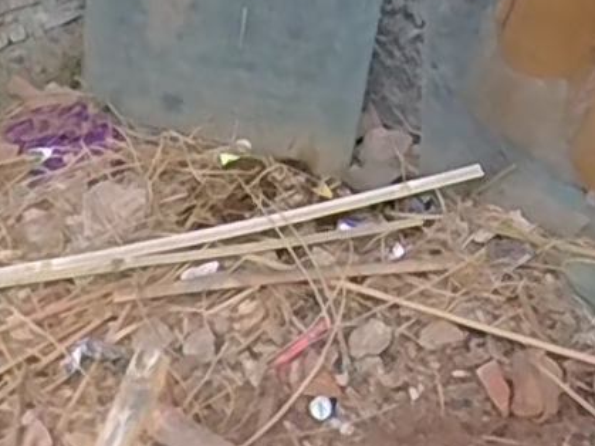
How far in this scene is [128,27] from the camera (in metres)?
1.600

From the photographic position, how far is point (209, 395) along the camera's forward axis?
3.685 ft

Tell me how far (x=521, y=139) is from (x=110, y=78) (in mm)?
831

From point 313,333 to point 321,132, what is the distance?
1.262 feet

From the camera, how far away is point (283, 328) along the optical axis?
119.3cm

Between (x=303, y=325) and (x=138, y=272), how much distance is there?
0.864 feet

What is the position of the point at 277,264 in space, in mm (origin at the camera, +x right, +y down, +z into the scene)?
(-28, 60, 1253)

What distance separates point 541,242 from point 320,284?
0.332 metres

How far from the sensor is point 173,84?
1586 mm

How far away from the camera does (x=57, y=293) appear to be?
1280 millimetres

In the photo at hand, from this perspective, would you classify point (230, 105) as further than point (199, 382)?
Yes

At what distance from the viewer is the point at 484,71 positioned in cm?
127.5

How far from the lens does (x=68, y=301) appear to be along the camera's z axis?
1.266 metres

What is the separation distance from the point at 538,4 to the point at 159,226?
2.226ft

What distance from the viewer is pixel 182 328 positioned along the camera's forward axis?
47.31 inches

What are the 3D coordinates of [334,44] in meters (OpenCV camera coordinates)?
(0.060, -0.289, 1.347)

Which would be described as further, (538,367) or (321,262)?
(321,262)

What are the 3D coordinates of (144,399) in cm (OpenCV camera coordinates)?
(-8.7, 10.0, 50.5)

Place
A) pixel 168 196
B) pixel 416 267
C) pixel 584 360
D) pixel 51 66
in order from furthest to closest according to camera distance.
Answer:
pixel 51 66 > pixel 168 196 > pixel 416 267 > pixel 584 360

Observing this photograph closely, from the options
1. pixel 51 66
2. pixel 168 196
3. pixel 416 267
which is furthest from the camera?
pixel 51 66

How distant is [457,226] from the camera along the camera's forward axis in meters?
1.290

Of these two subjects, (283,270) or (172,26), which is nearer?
(283,270)

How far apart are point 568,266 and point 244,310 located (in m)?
0.458
